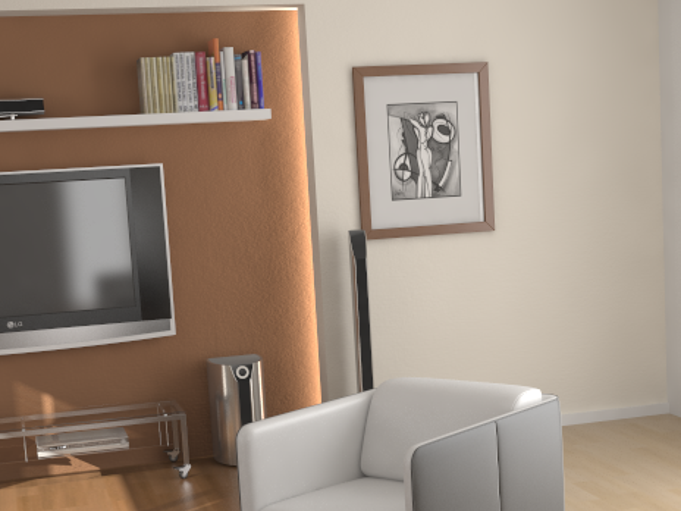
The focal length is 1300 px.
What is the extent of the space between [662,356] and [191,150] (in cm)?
285

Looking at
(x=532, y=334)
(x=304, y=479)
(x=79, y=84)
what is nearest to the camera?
(x=304, y=479)

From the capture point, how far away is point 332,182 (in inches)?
265

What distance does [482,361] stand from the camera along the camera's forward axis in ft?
23.0

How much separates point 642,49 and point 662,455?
2258mm

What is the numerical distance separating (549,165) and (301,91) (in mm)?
1386

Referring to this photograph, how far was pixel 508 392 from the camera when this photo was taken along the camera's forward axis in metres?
4.50

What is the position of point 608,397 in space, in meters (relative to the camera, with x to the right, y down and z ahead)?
(1.50, 0.79, 7.21)

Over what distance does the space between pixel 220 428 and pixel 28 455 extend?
0.96m

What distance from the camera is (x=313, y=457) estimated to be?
4611 millimetres

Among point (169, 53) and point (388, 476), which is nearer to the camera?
point (388, 476)

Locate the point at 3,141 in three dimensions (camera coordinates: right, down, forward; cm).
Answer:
(-167, -56, 656)

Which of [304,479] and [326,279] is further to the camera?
[326,279]

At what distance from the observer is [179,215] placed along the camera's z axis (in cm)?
680

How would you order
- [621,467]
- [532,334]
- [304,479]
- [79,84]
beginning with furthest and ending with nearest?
1. [532,334]
2. [79,84]
3. [621,467]
4. [304,479]

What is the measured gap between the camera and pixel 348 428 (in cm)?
476

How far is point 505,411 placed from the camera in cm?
444

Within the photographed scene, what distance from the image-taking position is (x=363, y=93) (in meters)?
6.72

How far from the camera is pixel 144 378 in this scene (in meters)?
6.80

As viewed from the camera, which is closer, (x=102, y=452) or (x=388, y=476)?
(x=388, y=476)

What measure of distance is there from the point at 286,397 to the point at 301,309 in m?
0.48

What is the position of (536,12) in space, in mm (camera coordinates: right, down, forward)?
(1039, -1283, 6959)

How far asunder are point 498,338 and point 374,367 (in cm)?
71
